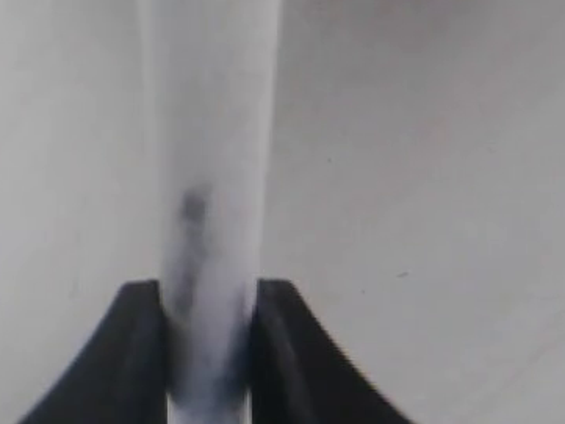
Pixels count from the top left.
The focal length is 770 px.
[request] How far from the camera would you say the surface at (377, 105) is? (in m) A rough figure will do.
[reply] About 0.28 m from the camera.
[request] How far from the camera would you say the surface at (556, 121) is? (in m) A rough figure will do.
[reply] About 0.27 m from the camera.
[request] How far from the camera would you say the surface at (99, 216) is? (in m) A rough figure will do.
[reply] About 0.34 m from the camera.
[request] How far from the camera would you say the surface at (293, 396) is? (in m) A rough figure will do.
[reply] About 0.09 m from the camera.
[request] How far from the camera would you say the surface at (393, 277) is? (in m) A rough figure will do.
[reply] About 0.31 m from the camera.
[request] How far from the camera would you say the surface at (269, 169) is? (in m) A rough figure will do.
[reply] About 0.30 m from the camera.
